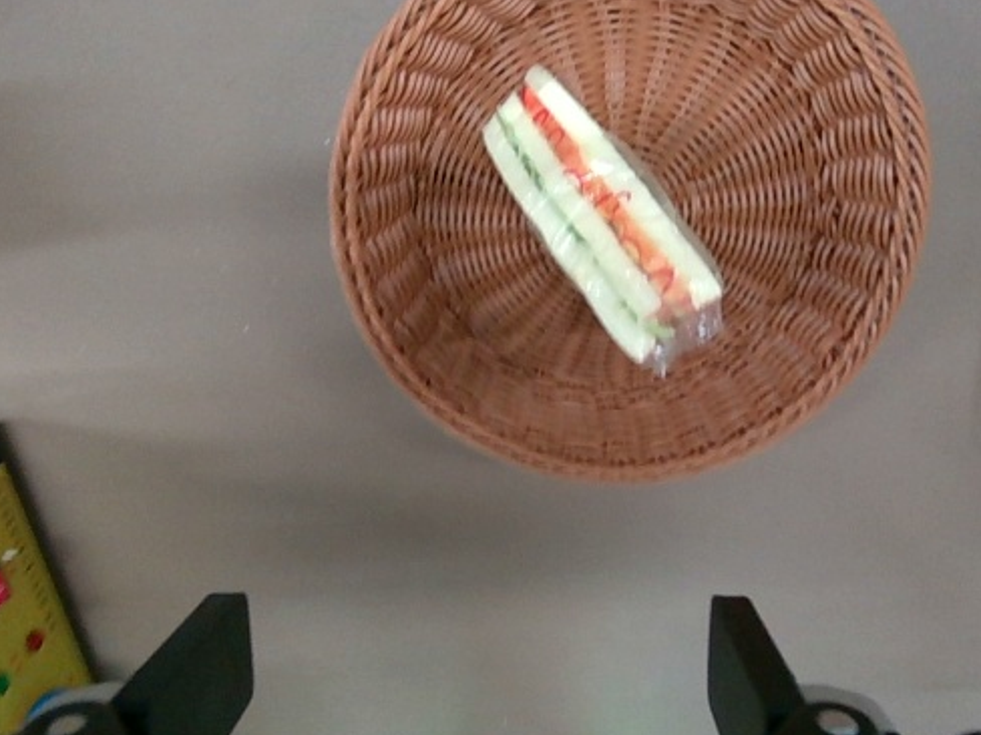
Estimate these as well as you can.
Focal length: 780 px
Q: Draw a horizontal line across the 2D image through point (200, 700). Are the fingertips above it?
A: yes
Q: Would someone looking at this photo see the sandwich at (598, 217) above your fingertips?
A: yes
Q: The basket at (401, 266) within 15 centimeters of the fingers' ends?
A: no
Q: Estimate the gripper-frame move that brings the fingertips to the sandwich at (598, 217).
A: 3.7 centimeters to the right, 8.2 centimeters up, 19.4 centimeters forward
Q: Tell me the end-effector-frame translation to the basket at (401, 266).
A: 6.3 centimeters to the left, 5.7 centimeters up, 27.0 centimeters forward
